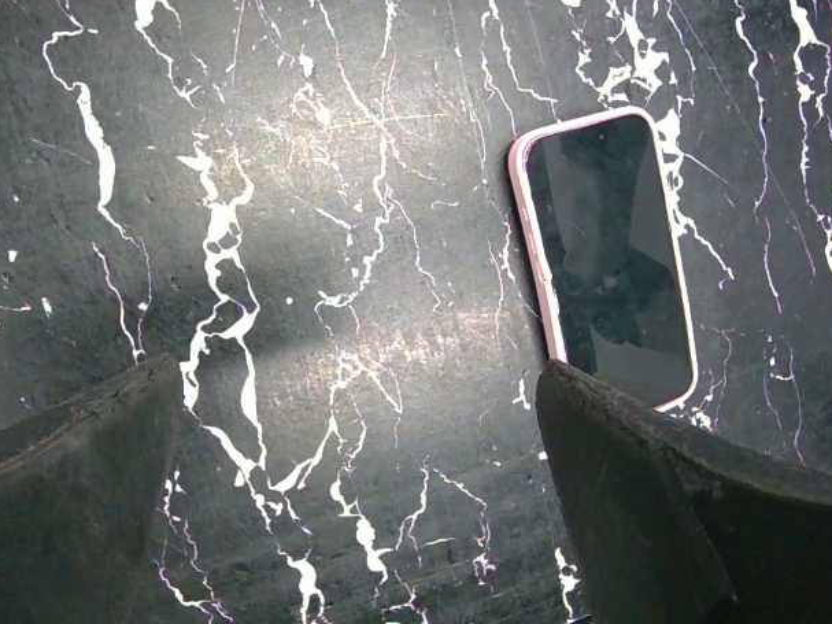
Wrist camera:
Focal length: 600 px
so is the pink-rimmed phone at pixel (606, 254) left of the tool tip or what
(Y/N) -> N
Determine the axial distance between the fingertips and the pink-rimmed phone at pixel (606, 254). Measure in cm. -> Roughly 11.5 cm
